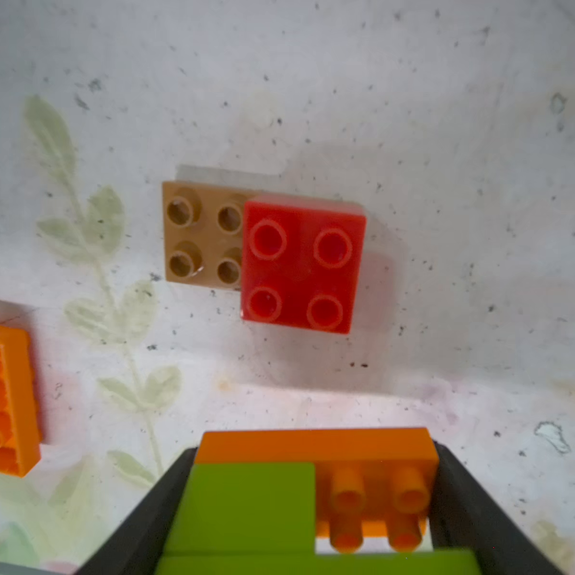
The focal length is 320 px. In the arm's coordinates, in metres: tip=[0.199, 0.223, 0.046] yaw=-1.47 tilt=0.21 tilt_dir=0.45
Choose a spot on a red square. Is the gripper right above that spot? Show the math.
Red square: pixel (304, 262)
Where the gripper would land: (313, 465)
Gap right in the image ≈ -0.003 m
Gap up in the image ≈ 0.056 m
Image right, in the arm's axes = (cos(yaw), sin(yaw)) = (cos(-1.47), sin(-1.47)) = (0.101, -0.995)
Image up, in the arm's axes = (-sin(yaw), cos(yaw)) = (0.995, 0.101)
Move = gap right × image right + gap up × image up = -0.003 × (0.101, -0.995) + 0.056 × (0.995, 0.101) = (0.055, 0.009) m
Target = tip + move = (0.199, 0.223) + (0.055, 0.009) = (0.254, 0.232) m
Length of the move = √(0.055² + 0.009²) = 0.056 m
Lined up (within 0.02 m)? 0.056 ≥ 0.02, so no
